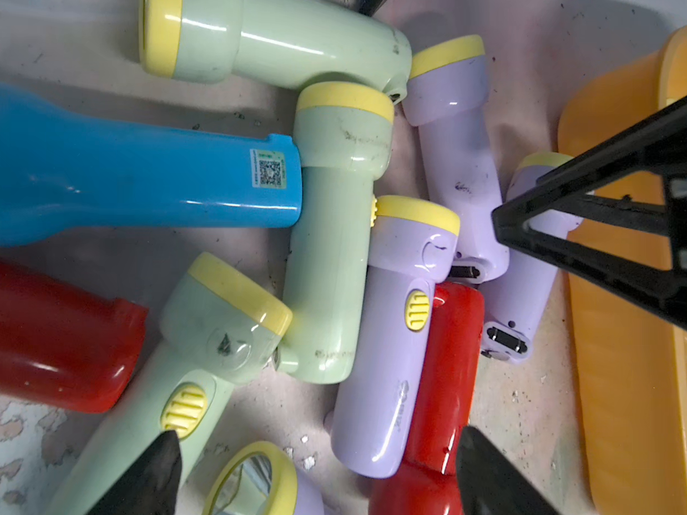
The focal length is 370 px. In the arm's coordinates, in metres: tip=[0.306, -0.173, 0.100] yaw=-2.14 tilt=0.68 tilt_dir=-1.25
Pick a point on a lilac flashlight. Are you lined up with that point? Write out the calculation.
Lilac flashlight: at (390, 343)
Going straight down, the gripper lands at: (258, 372)
Offset right in the image ≈ 0.063 m
Offset up in the image ≈ 0.001 m
Image right, in the arm's axes = (cos(yaw), sin(yaw)) = (cos(-2.14), sin(-2.14)) = (-0.539, -0.842)
Image up, in the arm's axes = (-sin(yaw), cos(yaw)) = (0.842, -0.539)
Move = offset right × image right + offset up × image up = 0.063 × (-0.539, -0.842) + 0.001 × (0.842, -0.539) = (-0.033, -0.054) m
Goal = tip + move = (0.306, -0.173) + (-0.033, -0.054) = (0.273, -0.227) m
Distance to move = √((-0.033)² + (-0.054)²) = 0.063 m
Lined up (within 0.02 m)? 0.063 ≥ 0.02, so no
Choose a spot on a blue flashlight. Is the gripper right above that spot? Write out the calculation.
Blue flashlight: at (120, 177)
Going straight down, the gripper lands at: (258, 372)
Offset right in the image ≈ -0.047 m
Offset up in the image ≈ 0.066 m
Image right, in the arm's axes = (cos(yaw), sin(yaw)) = (cos(-2.14), sin(-2.14)) = (-0.539, -0.842)
Image up, in the arm's axes = (-sin(yaw), cos(yaw)) = (0.842, -0.539)
Move = offset right × image right + offset up × image up = -0.047 × (-0.539, -0.842) + 0.066 × (0.842, -0.539) = (0.081, 0.004) m
Goal = tip + move = (0.306, -0.173) + (0.081, 0.004) = (0.387, -0.169) m
Distance to move = √(0.081² + 0.004²) = 0.081 m
Lined up (within 0.02 m)? 0.081 ≥ 0.02, so no
